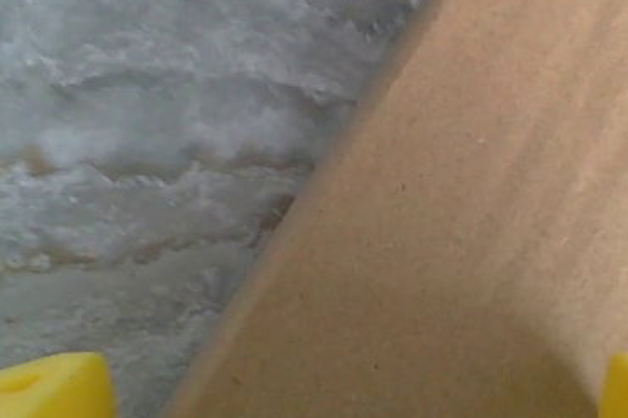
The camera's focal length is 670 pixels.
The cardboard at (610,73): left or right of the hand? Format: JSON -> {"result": "right"}
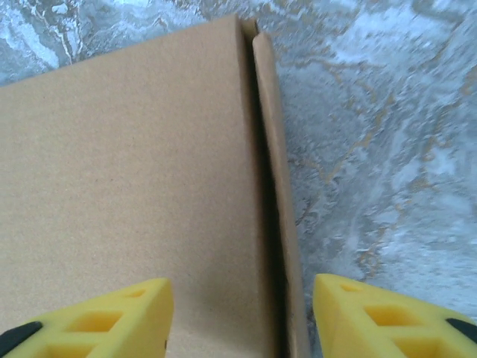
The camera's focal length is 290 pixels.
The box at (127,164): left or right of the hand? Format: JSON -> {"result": "left"}
